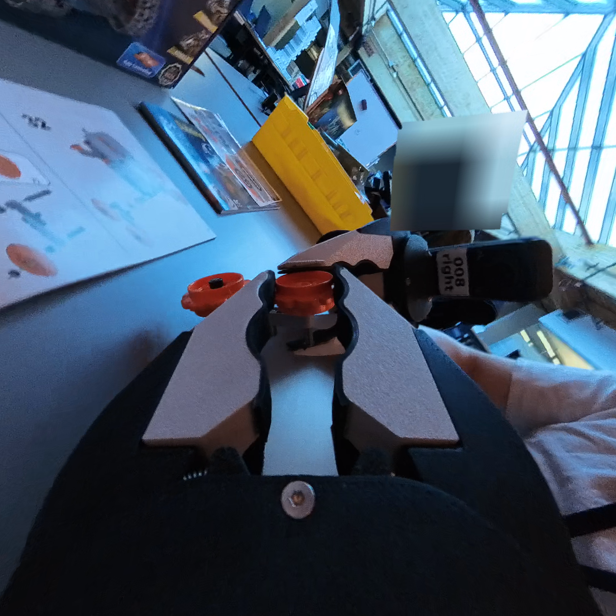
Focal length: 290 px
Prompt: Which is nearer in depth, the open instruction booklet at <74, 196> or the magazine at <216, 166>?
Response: the open instruction booklet

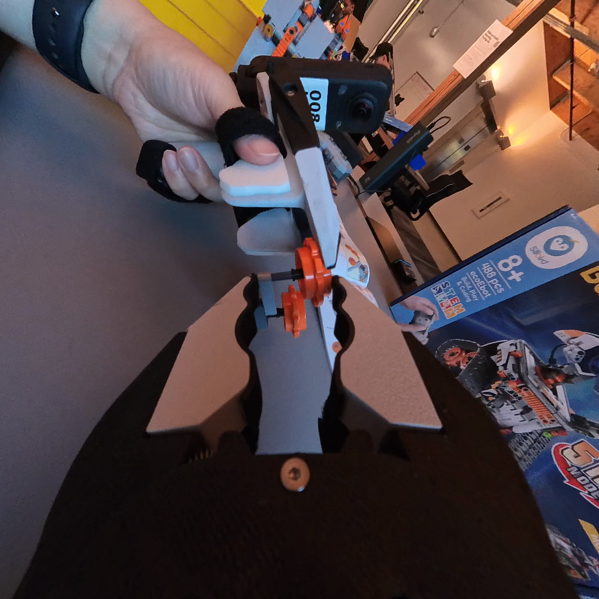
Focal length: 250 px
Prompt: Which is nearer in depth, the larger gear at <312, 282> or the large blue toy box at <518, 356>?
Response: the larger gear

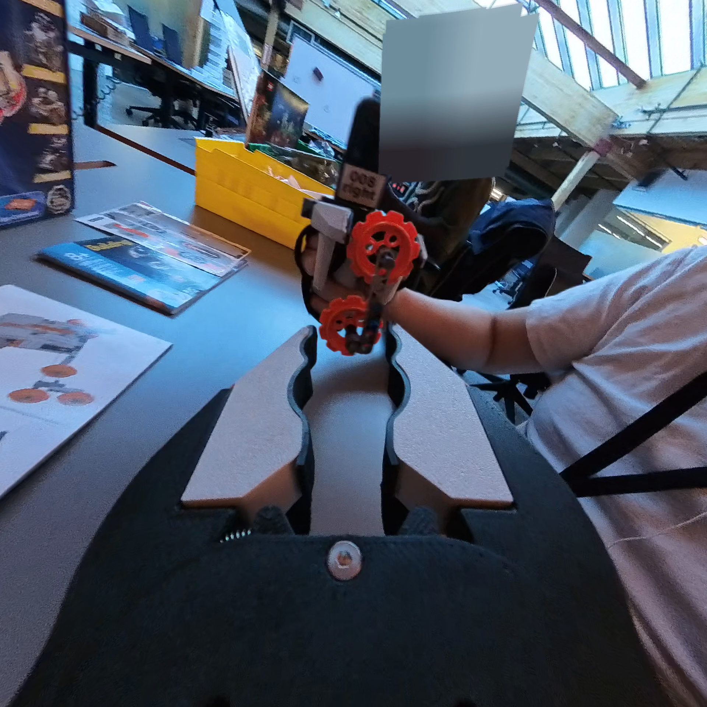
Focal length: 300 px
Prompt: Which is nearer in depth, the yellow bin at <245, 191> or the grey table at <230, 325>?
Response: the grey table

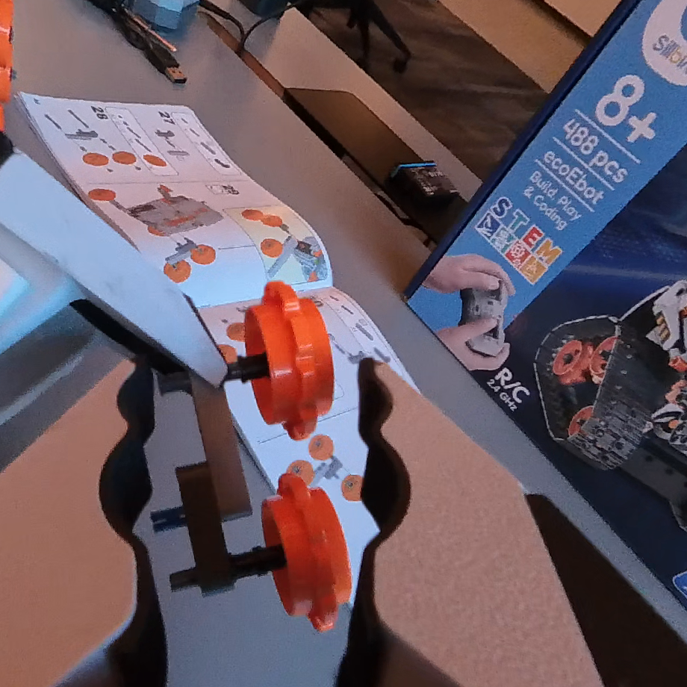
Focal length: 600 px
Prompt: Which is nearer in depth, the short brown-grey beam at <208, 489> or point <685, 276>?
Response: the short brown-grey beam at <208, 489>

